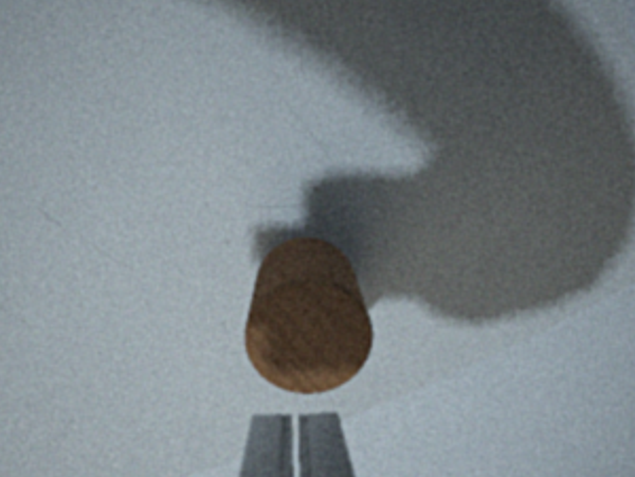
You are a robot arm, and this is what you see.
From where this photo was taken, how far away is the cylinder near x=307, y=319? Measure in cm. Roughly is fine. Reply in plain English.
The cylinder near x=307, y=319 sits 13 centimeters from the camera.
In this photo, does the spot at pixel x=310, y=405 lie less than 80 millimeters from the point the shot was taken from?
nope
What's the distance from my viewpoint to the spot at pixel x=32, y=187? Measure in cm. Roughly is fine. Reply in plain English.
Along the camera's viewing axis, the spot at pixel x=32, y=187 is 16 centimeters out.
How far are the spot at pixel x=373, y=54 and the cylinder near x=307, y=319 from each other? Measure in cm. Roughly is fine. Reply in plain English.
The spot at pixel x=373, y=54 and the cylinder near x=307, y=319 sit about 9 centimeters from each other.
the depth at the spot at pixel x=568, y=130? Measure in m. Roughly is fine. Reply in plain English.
From the lens, the spot at pixel x=568, y=130 is about 0.17 meters away.
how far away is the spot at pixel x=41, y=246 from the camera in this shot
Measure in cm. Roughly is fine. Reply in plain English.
The spot at pixel x=41, y=246 is at a depth of 17 centimeters.
